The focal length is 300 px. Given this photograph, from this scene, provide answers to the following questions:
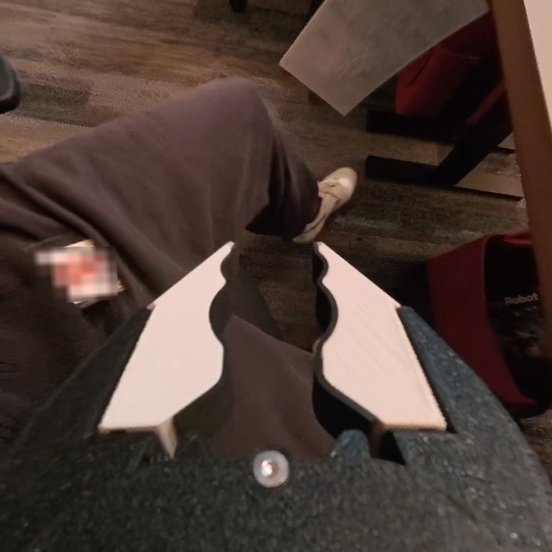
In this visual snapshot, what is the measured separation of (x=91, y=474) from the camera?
55mm

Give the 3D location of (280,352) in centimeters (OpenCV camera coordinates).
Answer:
(0.3, 6.1, 23.9)

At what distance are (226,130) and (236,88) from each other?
0.06 m

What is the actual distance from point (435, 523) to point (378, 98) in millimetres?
1409

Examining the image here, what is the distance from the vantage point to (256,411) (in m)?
0.21

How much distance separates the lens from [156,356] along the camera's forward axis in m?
0.08

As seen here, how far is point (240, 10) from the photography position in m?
1.25

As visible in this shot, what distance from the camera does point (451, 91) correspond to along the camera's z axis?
1004mm

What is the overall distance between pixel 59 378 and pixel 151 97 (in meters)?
1.20

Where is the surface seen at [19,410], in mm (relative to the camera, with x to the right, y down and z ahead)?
(-128, 67, 152)

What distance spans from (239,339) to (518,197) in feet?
4.19

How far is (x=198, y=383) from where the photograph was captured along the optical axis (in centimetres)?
7.1

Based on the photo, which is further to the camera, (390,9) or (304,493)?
(390,9)

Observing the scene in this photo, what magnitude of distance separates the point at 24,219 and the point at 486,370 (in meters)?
0.89

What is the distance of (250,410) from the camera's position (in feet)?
0.67

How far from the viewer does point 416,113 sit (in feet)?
3.64

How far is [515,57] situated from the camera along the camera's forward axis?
281 mm

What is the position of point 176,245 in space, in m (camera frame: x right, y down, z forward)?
(-0.084, -0.025, 0.258)

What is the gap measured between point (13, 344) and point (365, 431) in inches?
7.39

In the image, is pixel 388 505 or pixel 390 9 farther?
pixel 390 9
